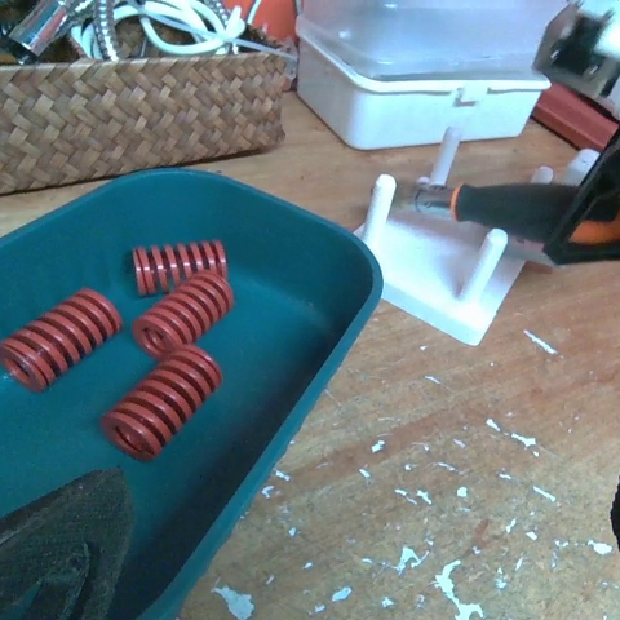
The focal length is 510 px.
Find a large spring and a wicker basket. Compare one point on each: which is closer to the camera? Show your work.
Large spring: pixel (67, 332), depth: about 24.6 cm
Wicker basket: pixel (41, 125), depth: about 32.6 cm
Comparison: 24.6 < 32.6
Closer: large spring
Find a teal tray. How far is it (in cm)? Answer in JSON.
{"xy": [305, 280], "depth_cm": 31.5}
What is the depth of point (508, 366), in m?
0.335
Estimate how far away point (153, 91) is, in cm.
35.5
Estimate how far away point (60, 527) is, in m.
0.075
